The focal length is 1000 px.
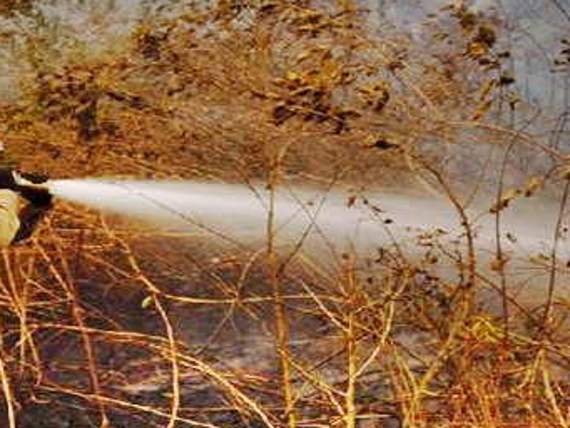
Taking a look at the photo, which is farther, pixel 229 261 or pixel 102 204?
pixel 102 204

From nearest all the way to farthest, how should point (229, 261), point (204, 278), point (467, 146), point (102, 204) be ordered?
point (229, 261) → point (467, 146) → point (102, 204) → point (204, 278)

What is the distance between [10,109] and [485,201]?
4.17m

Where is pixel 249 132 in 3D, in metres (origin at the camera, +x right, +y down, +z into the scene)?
(-0.18, -0.40, 5.05)

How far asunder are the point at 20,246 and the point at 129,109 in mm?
1525

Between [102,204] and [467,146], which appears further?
[102,204]

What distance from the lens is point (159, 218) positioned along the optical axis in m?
6.18

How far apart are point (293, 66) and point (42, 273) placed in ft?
8.14

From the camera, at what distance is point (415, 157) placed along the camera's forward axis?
355 cm

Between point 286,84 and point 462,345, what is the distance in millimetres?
1043

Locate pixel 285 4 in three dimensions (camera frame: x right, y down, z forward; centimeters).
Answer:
(0, -82, 400)

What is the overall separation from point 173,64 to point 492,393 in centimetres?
241

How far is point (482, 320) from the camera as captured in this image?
264 cm

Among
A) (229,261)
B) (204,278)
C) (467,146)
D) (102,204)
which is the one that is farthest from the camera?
(204,278)

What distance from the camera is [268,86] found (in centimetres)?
378

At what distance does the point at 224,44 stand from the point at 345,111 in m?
1.88

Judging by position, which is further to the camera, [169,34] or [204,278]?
[204,278]

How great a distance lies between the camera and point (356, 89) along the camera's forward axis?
3.46 meters

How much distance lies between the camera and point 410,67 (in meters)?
4.68

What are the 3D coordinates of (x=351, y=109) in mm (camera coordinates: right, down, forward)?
(232, -364, 3546)

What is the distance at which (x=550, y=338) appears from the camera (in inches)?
127

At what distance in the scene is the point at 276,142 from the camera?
214 inches

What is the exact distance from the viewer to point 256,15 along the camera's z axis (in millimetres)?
4699
